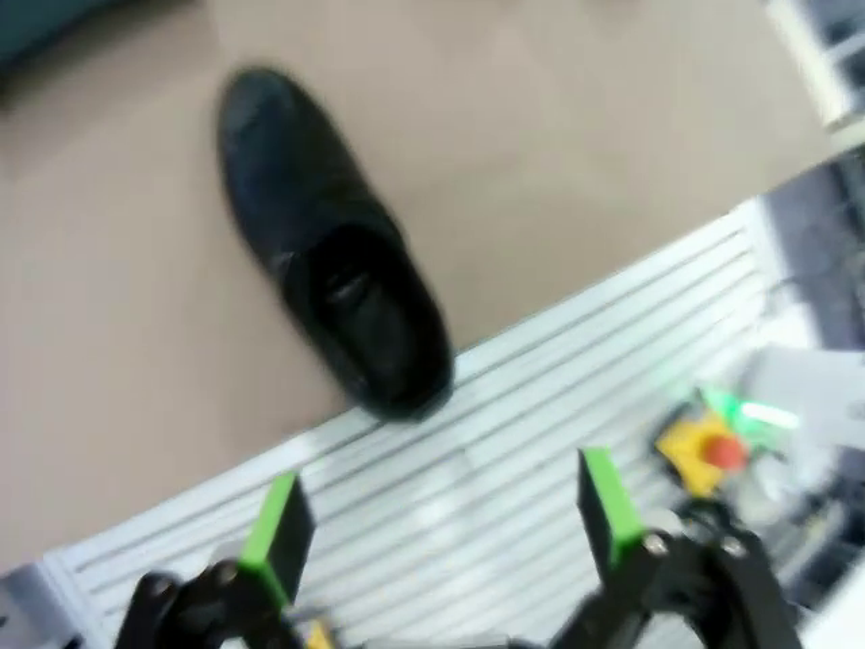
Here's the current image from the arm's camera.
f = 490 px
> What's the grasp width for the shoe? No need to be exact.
7 centimeters
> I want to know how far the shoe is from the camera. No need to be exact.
25 centimeters
